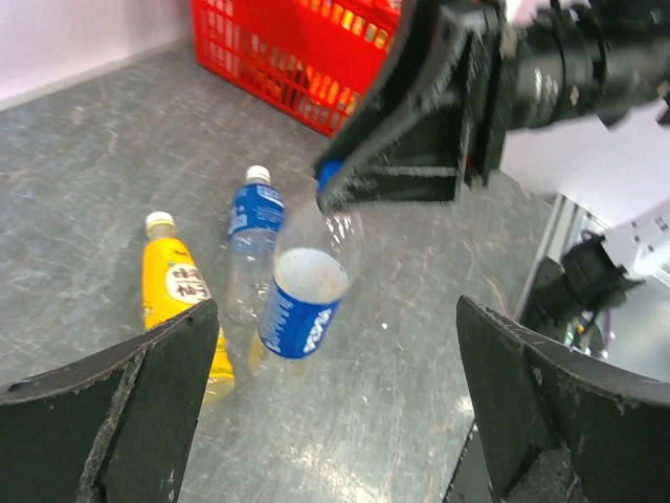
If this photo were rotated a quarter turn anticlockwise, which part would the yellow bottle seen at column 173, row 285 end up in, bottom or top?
bottom
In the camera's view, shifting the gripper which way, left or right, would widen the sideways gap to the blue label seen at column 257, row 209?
right
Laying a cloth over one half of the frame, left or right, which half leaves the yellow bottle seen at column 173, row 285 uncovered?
right
